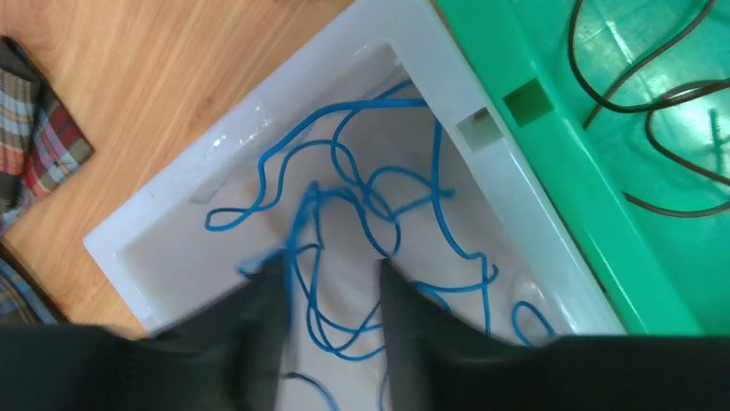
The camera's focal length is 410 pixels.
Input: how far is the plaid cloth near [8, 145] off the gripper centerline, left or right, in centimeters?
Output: The arm's lateral step to align the jaws with the plaid cloth near [8, 145] is 17.7 cm to the left.
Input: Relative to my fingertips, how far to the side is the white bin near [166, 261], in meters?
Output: Centering the tool tip on the white bin near [166, 261] calls for a sideways translation of 0.055 m to the left.
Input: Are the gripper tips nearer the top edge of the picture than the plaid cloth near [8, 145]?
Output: No.
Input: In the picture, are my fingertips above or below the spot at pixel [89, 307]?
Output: The fingertips appear above the spot at pixel [89, 307] in the picture.
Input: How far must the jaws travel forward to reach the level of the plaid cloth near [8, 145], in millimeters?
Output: Counting only the direction the gripper points, the plaid cloth near [8, 145] is ahead of the jaw tips by 82 mm.
